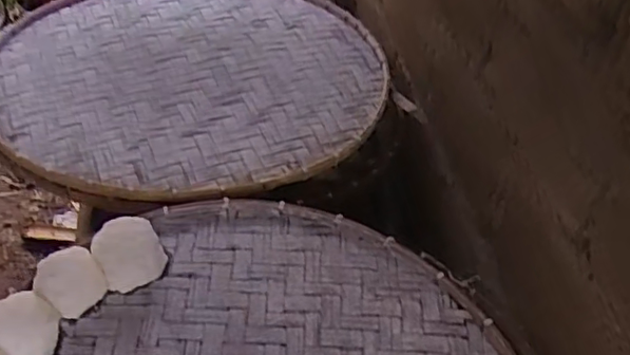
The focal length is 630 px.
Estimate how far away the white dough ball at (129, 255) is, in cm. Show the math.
Opposite edges: (112, 219), (144, 286)
Physical span ≈ 9.6 cm
Span in the image = √((144 - 112)² + (286 - 219)²) = 74 px
Distance = focal length · physical span / span in the image = 630 · 9.6 / 74 = 81.7 cm
